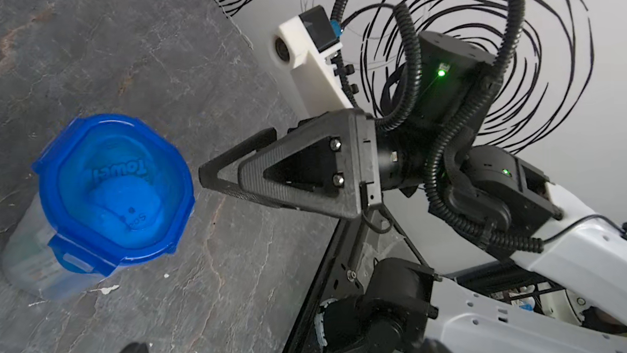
<question>How much jaw opening does the blue lid at 115,179 require?
(A) 85mm (B) 58mm (C) 40mm (D) 27mm</question>
<answer>A</answer>
<question>Say the depth of the blue lid at 115,179.
(A) 294mm (B) 204mm</question>
<answer>B</answer>
